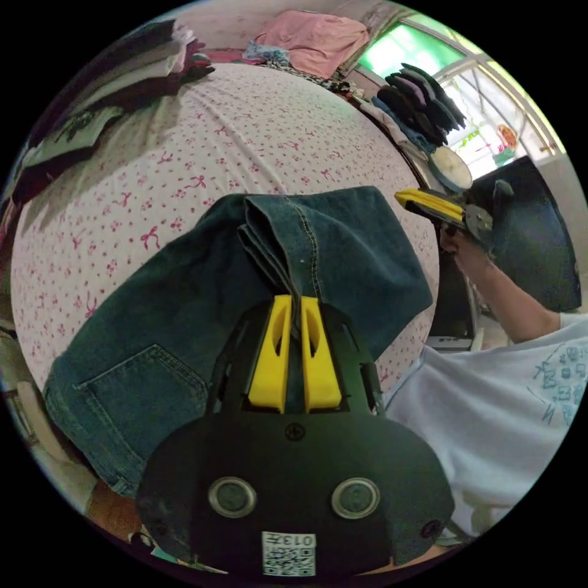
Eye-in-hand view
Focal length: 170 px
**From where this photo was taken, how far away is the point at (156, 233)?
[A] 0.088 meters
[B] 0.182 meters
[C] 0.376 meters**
[B] 0.182 meters

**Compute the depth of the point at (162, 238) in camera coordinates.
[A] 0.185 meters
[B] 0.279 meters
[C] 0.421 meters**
[A] 0.185 meters

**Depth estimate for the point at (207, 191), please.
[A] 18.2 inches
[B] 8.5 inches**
[B] 8.5 inches

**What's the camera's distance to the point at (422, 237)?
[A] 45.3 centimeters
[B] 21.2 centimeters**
[A] 45.3 centimeters

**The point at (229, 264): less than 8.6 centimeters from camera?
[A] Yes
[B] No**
[B] No

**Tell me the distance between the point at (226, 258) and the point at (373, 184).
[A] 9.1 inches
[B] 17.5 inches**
[B] 17.5 inches

